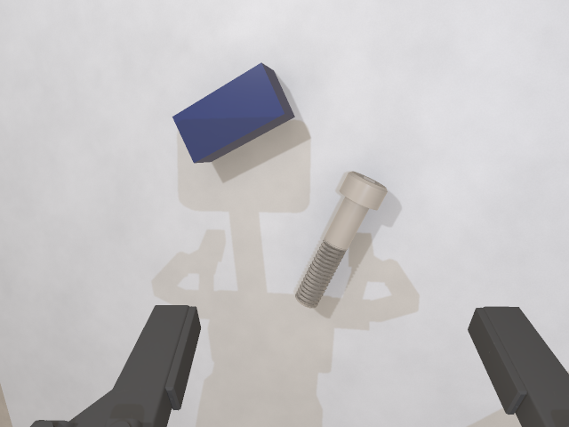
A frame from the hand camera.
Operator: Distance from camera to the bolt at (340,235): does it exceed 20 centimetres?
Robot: Yes.
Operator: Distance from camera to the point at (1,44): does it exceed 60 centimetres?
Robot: No.
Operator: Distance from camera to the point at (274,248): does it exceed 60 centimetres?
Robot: No.
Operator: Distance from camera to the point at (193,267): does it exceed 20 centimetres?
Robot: Yes.
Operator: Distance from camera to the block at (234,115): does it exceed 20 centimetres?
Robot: Yes.
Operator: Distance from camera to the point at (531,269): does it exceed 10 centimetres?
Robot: Yes.
